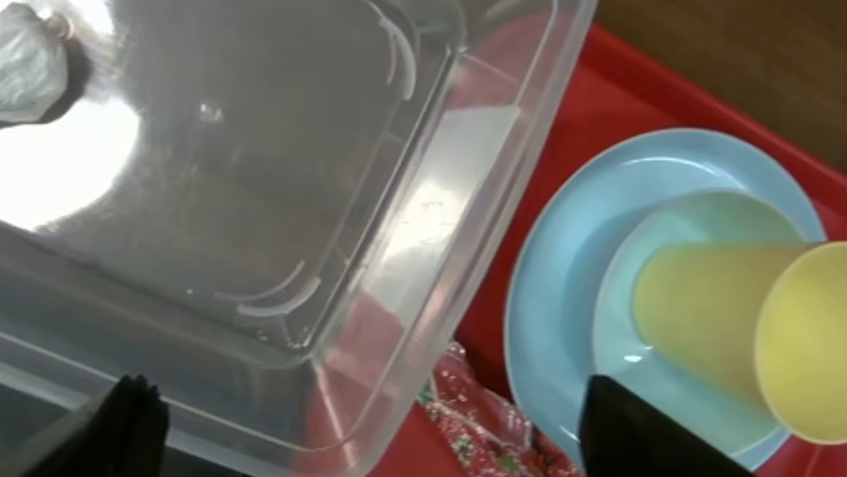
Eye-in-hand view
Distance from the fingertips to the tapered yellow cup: 24.1 cm.
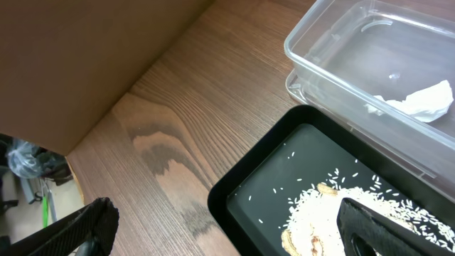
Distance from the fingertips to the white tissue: 27.2 cm.
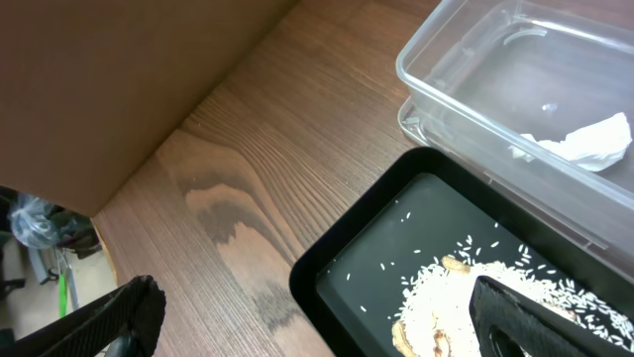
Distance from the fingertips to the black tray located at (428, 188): 25.0 cm.
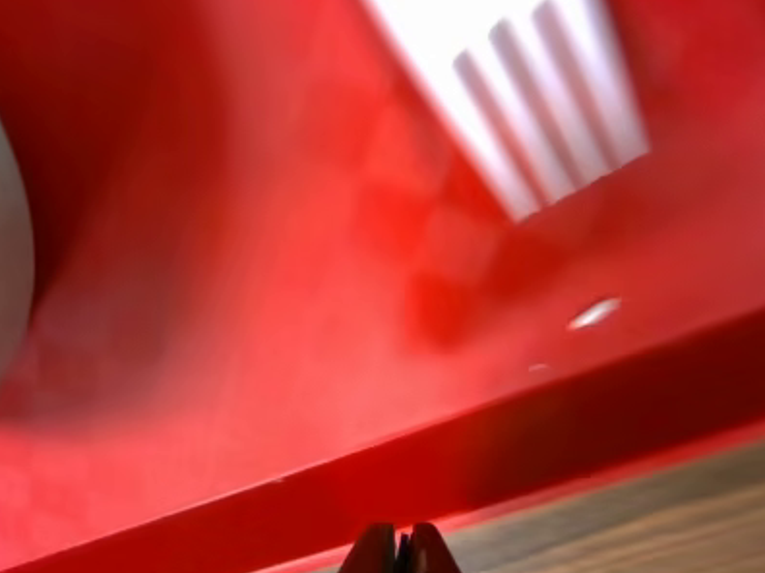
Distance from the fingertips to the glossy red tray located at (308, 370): 4.0 cm.
